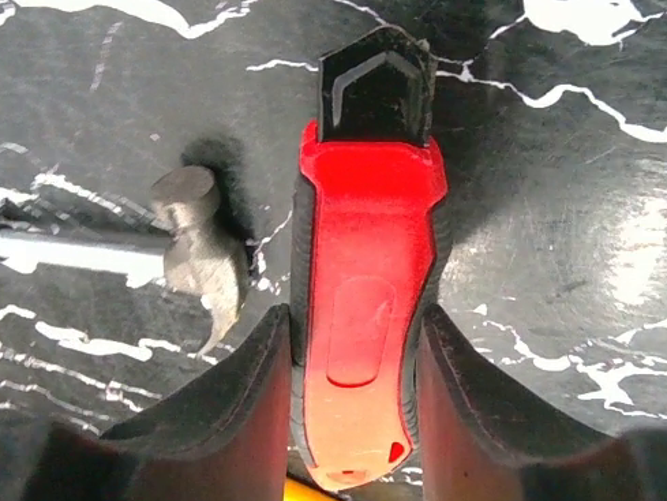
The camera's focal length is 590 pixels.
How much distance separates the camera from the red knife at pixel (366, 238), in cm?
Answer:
11.4 centimetres, roughly.
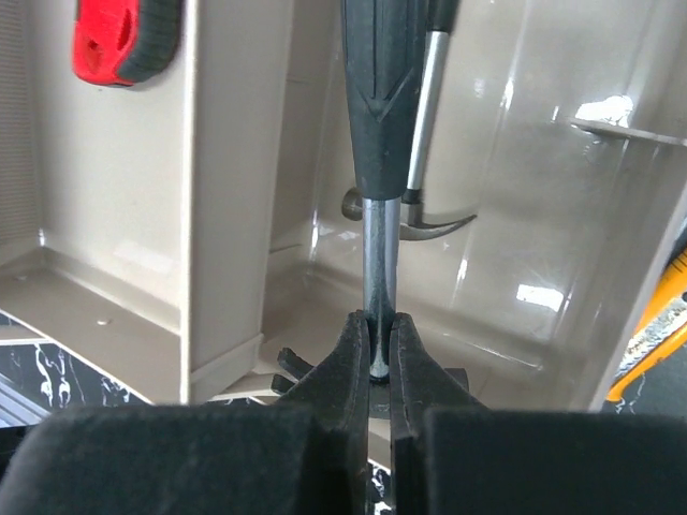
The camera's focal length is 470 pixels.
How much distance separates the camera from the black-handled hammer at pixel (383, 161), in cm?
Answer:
10.1 centimetres, roughly.
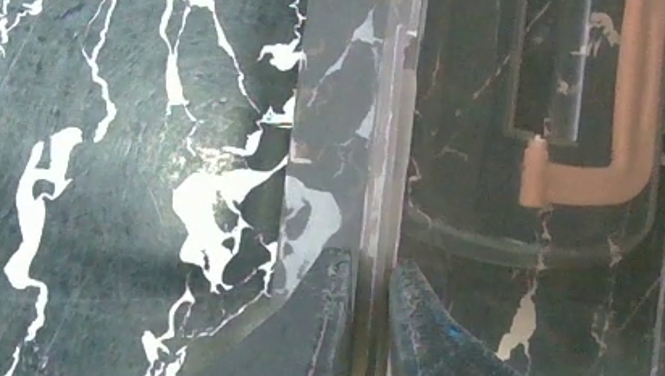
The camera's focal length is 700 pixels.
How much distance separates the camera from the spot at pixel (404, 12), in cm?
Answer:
14.5 centimetres, roughly.
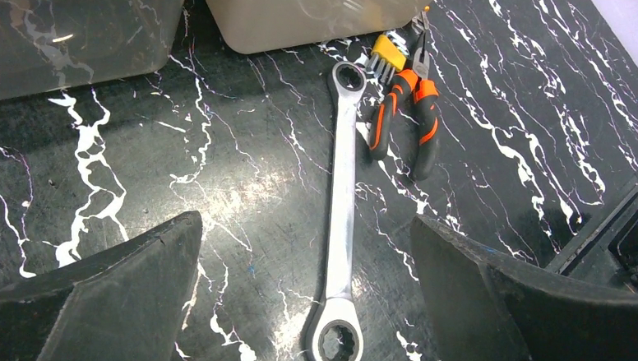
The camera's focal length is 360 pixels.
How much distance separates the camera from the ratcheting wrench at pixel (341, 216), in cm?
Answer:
25.3 centimetres, roughly.
